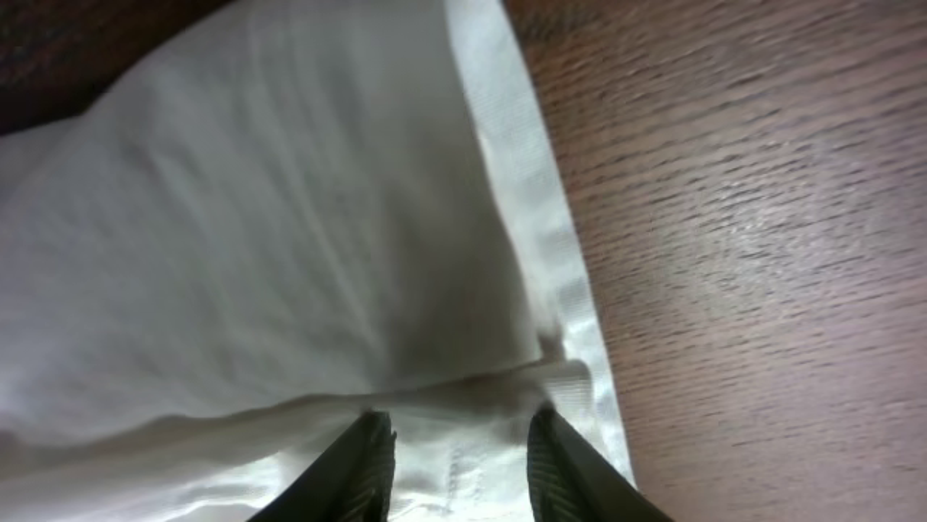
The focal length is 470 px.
the cloth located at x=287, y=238 in-plane end effector correction:
3 cm to the left / 4 cm up.
the cloth z-depth:
8 cm.
